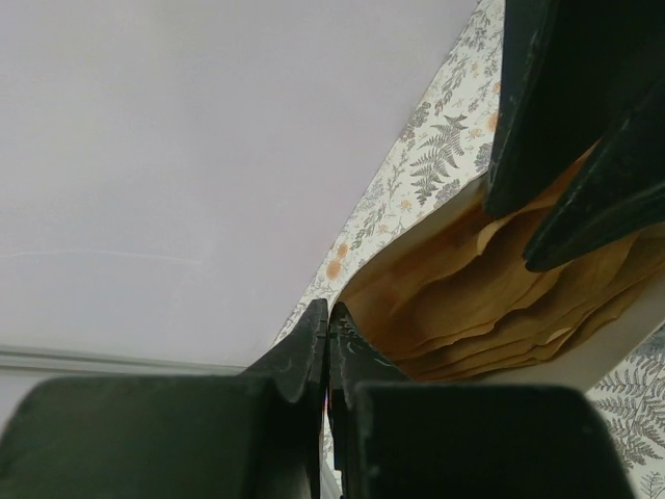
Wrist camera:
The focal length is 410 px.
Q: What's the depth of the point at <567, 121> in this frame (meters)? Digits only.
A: 0.100
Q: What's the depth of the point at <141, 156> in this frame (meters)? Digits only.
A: 0.557
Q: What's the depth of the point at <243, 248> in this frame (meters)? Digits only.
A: 0.715
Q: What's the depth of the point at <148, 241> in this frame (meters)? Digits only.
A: 0.624
